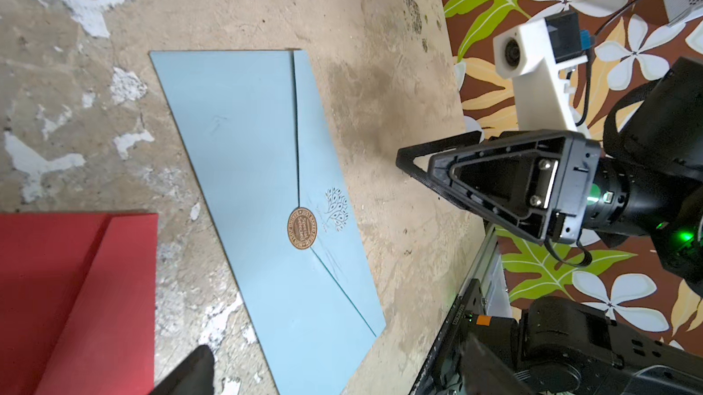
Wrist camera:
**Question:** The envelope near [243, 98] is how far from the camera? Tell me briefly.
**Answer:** 17.6cm.

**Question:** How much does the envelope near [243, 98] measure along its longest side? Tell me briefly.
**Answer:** About 22.2cm.

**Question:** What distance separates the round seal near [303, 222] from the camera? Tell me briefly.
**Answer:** I'd say 20.4cm.

